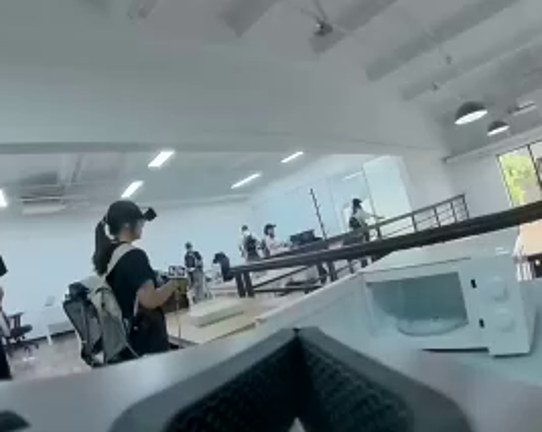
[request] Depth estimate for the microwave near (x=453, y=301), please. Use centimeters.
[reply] Somewhere near 79.5 centimeters.
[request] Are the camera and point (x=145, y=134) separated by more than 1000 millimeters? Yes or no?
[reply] Yes.
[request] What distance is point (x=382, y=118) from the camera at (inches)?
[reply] The camera is 197.5 inches from point (x=382, y=118).
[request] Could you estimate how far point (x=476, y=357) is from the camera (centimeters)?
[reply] Close to 63.1 centimeters.
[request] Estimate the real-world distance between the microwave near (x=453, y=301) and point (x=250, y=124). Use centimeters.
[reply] Around 286.5 centimeters.
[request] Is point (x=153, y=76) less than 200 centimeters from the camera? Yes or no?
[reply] No.
